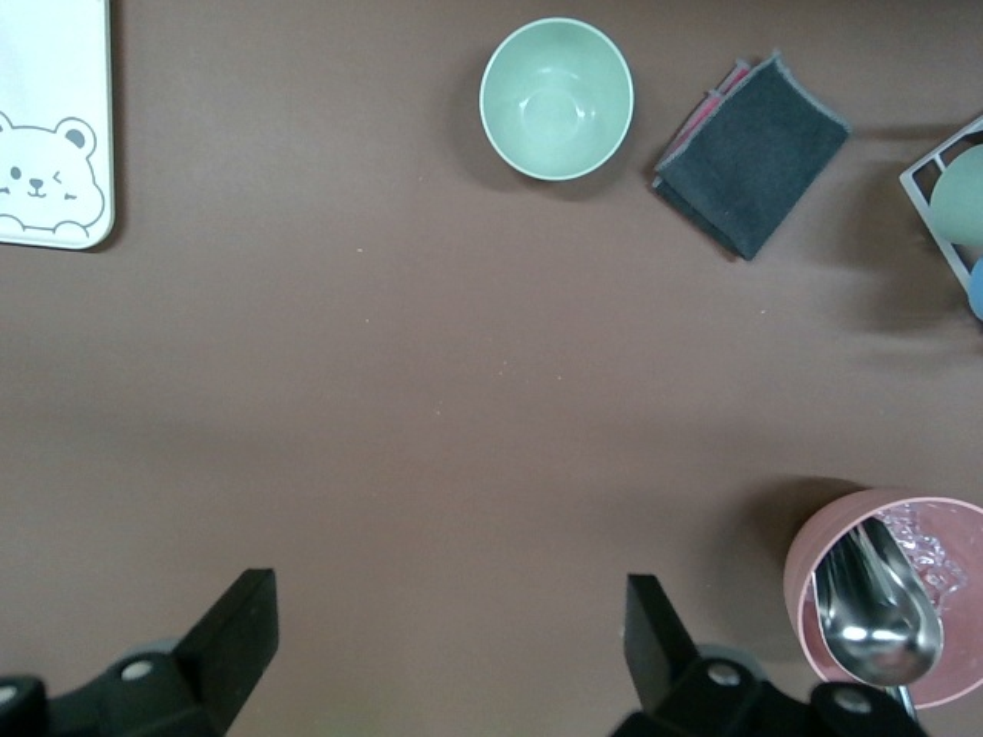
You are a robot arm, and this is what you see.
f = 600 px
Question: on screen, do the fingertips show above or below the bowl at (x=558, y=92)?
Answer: below

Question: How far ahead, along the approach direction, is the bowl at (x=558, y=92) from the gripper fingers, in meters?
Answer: 0.362 m

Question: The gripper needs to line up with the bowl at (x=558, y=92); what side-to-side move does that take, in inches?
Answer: right by 2.6 in

